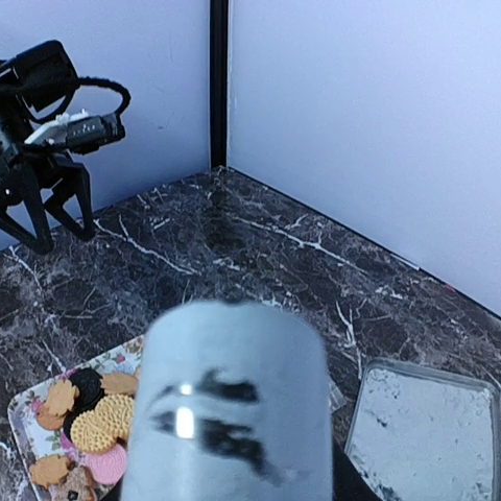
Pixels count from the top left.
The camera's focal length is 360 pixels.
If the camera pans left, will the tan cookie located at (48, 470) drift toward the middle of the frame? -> Yes.
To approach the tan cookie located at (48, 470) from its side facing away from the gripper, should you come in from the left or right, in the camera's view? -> Left.
